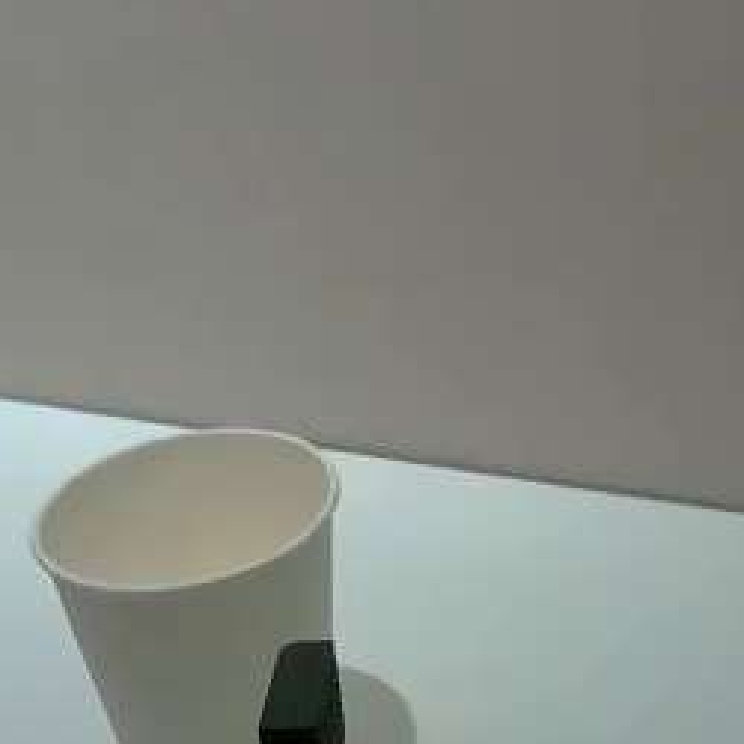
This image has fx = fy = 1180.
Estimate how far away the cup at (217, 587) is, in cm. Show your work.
Physical size ≈ 7.7 cm
Edges: (81, 648), (332, 538)
Apparent size = sqrt((332 - 81)^2 + (648 - 538)^2) = 274 px
Distance = focal length * physical size / apparent size = 1180 * 7.7 / 274 = 33.2 cm
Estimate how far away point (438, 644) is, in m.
0.462
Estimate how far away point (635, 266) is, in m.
0.503
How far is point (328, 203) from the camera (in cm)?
53.8
